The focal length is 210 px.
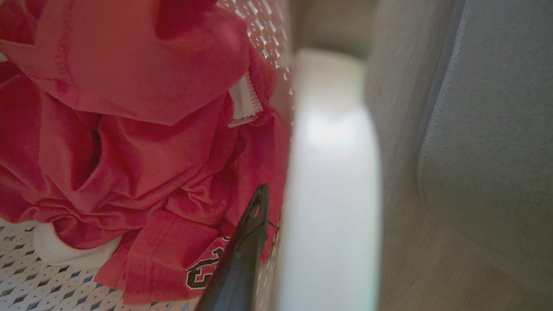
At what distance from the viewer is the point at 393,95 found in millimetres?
367

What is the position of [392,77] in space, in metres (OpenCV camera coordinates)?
(0.201, -0.133, 0.364)

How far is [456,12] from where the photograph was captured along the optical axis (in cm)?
34.1

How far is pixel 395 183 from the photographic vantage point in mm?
383

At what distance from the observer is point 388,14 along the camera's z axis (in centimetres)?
35.2

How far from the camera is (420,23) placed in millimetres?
350

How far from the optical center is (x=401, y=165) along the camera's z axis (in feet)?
1.241

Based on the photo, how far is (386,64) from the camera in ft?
1.188

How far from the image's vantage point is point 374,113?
1.201 feet

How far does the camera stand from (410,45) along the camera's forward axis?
1.164 feet
